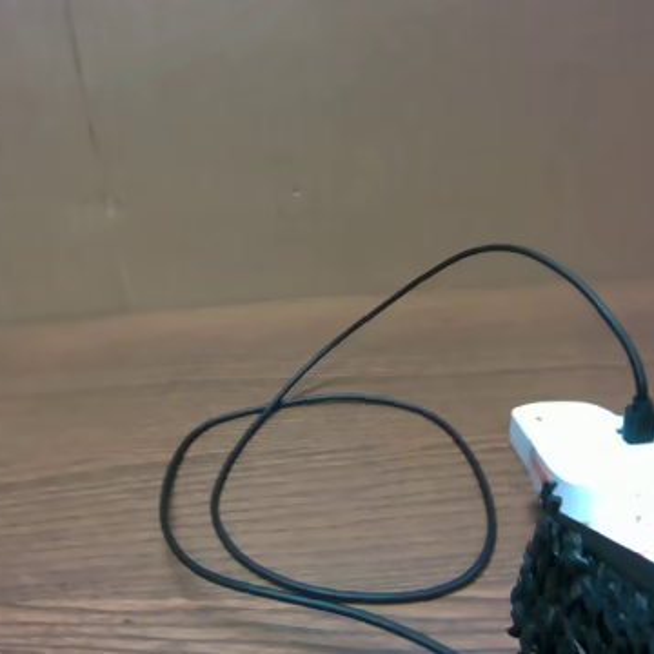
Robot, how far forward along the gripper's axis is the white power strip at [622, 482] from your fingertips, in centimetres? about 15.0cm
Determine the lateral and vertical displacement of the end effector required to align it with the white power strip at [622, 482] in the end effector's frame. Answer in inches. right: 7.0in / down: 4.4in
